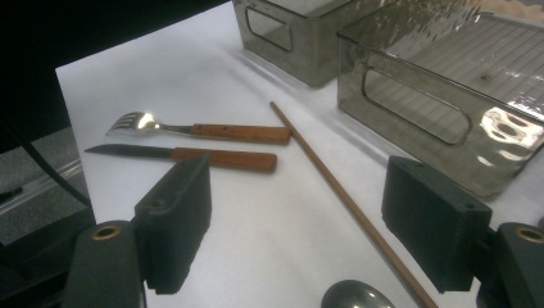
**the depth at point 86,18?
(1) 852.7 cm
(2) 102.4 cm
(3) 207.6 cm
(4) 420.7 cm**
2

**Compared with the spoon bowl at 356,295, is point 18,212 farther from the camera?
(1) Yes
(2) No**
1

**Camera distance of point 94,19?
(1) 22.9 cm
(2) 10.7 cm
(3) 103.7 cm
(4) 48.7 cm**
3

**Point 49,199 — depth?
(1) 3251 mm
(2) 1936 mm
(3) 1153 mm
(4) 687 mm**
3

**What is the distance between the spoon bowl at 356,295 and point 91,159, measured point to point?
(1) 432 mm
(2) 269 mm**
2

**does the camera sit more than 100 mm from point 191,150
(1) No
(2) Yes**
2

